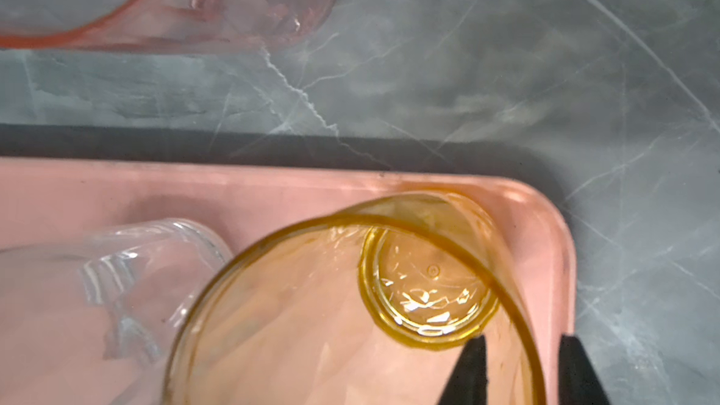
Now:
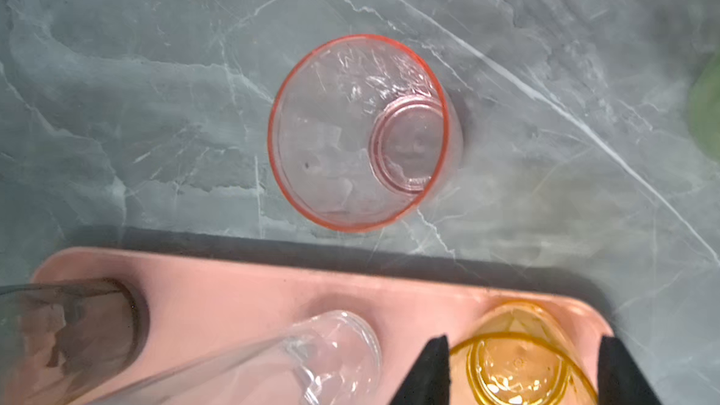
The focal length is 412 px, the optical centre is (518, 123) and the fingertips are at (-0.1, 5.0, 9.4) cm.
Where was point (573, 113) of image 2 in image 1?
out of view
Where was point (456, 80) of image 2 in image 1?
out of view
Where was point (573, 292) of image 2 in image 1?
[510, 172]
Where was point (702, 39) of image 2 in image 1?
out of view
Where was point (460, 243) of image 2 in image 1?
[344, 115]
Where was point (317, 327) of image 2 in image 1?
[132, 240]
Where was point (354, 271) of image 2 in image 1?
[188, 161]
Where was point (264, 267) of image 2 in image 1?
[49, 163]
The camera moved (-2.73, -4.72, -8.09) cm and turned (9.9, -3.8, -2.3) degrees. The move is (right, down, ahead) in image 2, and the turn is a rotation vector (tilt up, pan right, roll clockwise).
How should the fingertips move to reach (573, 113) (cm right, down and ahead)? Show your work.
Match in image 1: out of view, so can't triangulate
Depth by eye ≈ 27.1 cm
Right of the camera = (x − centre x) × depth ÷ focal length = (573 − 518) × 27.1 ÷ 412 = 3.6 cm
Down from the camera = (y − centre y) × depth ÷ focal length = (113 − 123) × 27.1 ÷ 412 = -0.7 cm
Offset = (right, down, depth) − fingertips = (3.6, -0.7, 27.1) − (-0.1, 5.0, 9.4) = (3.7, -5.7, 17.7) cm
Between the fingers? no
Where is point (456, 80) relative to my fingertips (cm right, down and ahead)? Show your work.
Match in image 1: out of view, so can't triangulate
Depth by eye ≈ 27.8 cm
Right of the camera = (x − centre x) × depth ÷ focal length = (456 − 518) × 27.8 ÷ 412 = -4.2 cm
Down from the camera = (y − centre y) × depth ÷ focal length = (80 − 123) × 27.8 ÷ 412 = -2.9 cm
Offset = (right, down, depth) − fingertips = (-4.2, -2.9, 27.8) − (-0.1, 5.0, 9.4) = (-4.1, -7.9, 18.4) cm
Between the fingers? no
